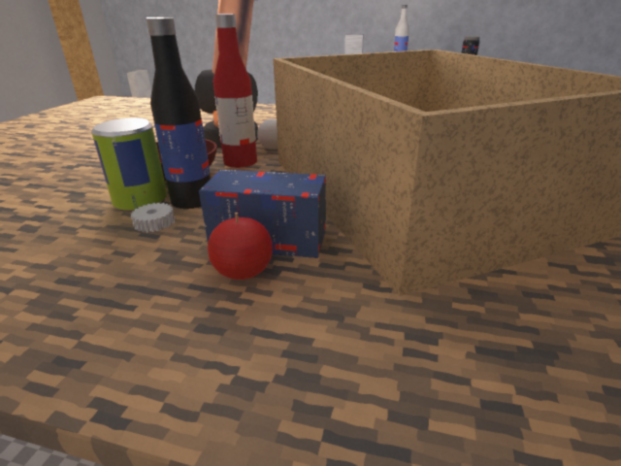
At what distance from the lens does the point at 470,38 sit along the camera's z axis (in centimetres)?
211.5

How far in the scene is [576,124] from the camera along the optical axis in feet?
1.162

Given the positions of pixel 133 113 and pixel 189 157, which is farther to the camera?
pixel 133 113

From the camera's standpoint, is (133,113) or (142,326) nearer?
(142,326)

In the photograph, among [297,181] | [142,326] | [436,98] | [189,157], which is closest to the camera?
[142,326]

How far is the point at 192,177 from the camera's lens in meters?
0.525

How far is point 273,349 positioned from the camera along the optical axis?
32.1 cm

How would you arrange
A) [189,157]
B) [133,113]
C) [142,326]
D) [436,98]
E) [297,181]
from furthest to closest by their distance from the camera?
[133,113], [436,98], [189,157], [297,181], [142,326]

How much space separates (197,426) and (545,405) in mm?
239

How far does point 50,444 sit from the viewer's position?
0.276m

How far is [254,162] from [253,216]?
0.968 ft

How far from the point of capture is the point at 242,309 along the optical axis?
364 millimetres

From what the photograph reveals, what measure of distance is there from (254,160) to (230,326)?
0.407 m

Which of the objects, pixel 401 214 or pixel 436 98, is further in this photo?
pixel 436 98

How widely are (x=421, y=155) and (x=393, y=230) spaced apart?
0.081 metres

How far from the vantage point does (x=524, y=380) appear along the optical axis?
29.2cm

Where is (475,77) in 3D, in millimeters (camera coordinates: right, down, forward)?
(258, -243, 615)

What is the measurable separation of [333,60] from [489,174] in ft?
1.292

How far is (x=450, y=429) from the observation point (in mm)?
259

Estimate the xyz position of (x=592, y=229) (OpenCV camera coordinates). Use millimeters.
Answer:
(315, -4, 441)

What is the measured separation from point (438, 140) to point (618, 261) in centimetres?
27.8

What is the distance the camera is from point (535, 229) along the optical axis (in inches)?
15.91

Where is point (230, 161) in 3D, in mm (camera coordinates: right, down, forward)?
(-138, -123, 678)
